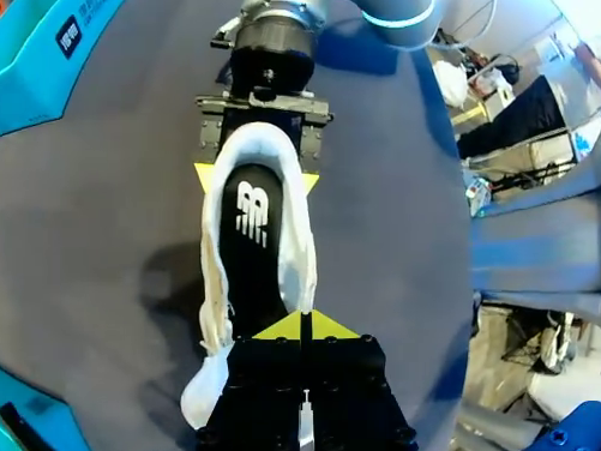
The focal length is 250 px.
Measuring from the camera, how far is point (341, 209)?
30.0 centimetres

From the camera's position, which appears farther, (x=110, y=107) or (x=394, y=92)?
(x=394, y=92)

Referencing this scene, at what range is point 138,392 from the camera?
0.209 m

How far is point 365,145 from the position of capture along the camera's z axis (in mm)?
321

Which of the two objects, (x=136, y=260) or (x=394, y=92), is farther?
(x=394, y=92)

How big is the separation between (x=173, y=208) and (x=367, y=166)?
0.798 ft

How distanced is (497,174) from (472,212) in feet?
0.903

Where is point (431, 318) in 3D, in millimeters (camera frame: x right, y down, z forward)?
(187, 136, 314)

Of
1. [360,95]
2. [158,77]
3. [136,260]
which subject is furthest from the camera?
[360,95]

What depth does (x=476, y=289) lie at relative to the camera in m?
0.661

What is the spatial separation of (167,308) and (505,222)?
781 millimetres

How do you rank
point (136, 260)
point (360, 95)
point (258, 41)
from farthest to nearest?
1. point (360, 95)
2. point (136, 260)
3. point (258, 41)

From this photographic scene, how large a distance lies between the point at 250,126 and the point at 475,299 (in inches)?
45.29

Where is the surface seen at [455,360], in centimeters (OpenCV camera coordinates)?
(25.3, 22.7, 31.9)

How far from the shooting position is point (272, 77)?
17.2 cm

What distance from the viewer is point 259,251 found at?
229 millimetres

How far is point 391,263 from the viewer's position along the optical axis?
308 mm

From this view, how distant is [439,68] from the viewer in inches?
51.01

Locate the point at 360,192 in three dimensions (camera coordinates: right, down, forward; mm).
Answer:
(75, -41, 309)

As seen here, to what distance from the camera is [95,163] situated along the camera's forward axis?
0.754 ft

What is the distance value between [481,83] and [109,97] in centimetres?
246.9

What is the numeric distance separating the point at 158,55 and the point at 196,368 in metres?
0.414

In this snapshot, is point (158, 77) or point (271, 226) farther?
point (158, 77)
